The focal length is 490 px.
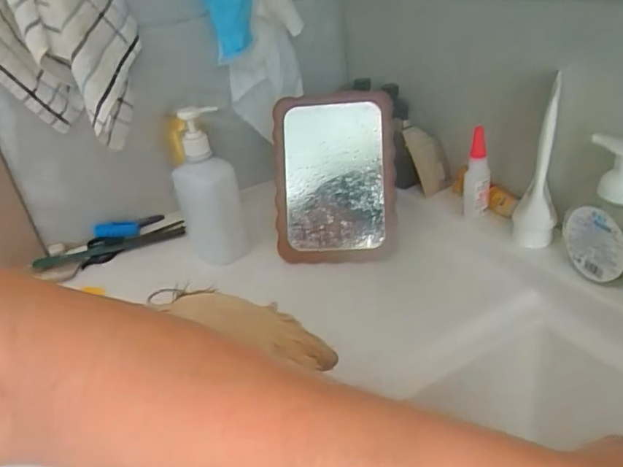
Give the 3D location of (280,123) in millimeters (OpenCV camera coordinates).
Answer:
(-41, -145, 649)

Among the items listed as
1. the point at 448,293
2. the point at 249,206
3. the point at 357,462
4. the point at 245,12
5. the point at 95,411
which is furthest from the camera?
the point at 249,206

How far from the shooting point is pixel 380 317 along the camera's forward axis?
0.554 m

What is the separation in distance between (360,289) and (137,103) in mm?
394

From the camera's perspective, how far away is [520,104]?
1.839ft

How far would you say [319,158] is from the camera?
0.649 meters

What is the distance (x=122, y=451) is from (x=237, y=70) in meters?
0.615

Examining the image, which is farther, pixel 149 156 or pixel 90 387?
pixel 149 156

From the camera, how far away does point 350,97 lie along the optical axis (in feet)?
2.025

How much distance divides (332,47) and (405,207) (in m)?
0.683

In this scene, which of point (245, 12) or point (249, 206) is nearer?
point (245, 12)

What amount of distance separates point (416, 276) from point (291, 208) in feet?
0.600

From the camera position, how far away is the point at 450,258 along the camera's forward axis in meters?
0.590

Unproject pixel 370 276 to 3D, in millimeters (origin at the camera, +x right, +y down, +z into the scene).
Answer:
(72, 52, 595)

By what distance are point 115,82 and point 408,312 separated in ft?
1.474

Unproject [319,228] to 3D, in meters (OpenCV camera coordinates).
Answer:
(0.011, -0.007, 0.631)

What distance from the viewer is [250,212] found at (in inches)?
33.30

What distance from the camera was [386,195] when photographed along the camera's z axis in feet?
2.080

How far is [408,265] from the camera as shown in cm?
59.6

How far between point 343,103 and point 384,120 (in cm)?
5.8

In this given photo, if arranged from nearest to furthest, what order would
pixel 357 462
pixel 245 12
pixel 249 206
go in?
pixel 357 462
pixel 245 12
pixel 249 206

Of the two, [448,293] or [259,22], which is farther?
[259,22]

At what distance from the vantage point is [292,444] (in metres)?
0.178
